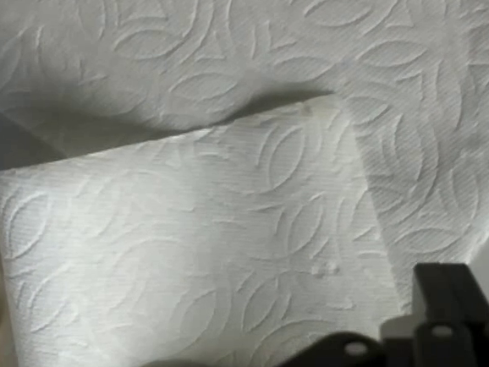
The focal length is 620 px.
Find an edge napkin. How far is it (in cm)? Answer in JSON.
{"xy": [294, 43], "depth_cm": 24.3}
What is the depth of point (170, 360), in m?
0.249
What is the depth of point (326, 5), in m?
0.241
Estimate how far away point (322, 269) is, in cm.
25.2
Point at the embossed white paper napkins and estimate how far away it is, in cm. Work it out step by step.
Position in the image: (194, 236)
Edge pixels: (19, 358), (392, 270)
Apparent span = √((392 - 19)² + (358 - 270)²) = 383 px
Actual span ≈ 14.4 cm
Distance from the camera = focal length × actual span / apparent span = 620 × 14.4 / 383 = 23.3 cm
